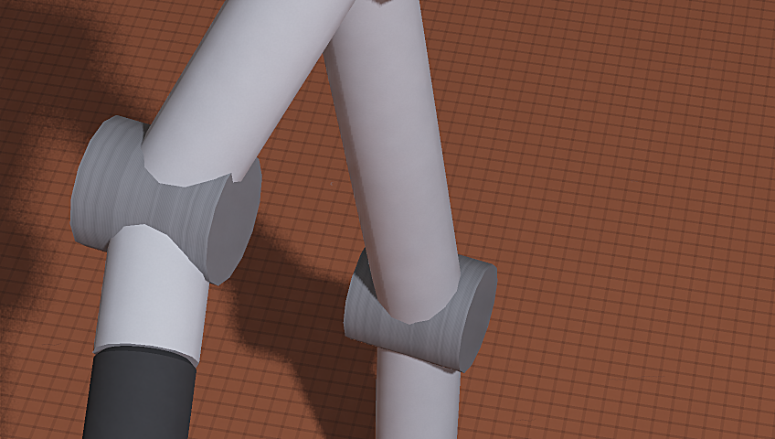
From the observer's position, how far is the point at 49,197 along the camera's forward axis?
1616 mm

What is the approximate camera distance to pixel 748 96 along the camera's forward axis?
1.699 metres

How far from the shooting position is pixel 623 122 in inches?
66.07

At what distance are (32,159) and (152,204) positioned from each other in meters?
0.620

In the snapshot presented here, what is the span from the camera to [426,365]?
1290mm

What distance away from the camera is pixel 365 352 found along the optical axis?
59.95 inches

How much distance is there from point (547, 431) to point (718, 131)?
29.6 centimetres

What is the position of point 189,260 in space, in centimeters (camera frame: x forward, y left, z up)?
(104.1, 8.3, -1.7)

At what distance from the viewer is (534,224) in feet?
5.268

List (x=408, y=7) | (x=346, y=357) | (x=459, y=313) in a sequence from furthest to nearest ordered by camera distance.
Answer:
(x=346, y=357) → (x=459, y=313) → (x=408, y=7)

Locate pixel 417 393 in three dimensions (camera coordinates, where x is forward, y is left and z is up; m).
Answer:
(1.306, -0.016, -0.091)

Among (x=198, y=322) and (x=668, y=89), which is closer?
(x=198, y=322)

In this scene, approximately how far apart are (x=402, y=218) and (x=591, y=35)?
60.7 cm

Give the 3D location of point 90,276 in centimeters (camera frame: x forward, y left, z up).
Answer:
(156.5, 18.7, -3.6)

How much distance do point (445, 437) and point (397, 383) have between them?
5.4 centimetres

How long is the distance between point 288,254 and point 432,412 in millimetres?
289

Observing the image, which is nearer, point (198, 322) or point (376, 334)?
point (198, 322)

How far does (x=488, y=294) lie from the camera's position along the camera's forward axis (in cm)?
128.9

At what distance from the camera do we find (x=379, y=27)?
40.41 inches

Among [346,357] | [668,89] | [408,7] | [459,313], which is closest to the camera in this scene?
[408,7]

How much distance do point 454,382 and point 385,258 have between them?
0.436 feet

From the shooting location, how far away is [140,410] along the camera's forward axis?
3.336 feet
